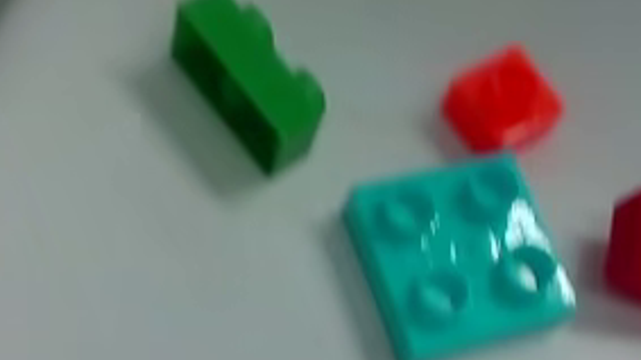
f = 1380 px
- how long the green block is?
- That's around 1.3 in.
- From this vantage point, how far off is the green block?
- Looks like 9.4 in.
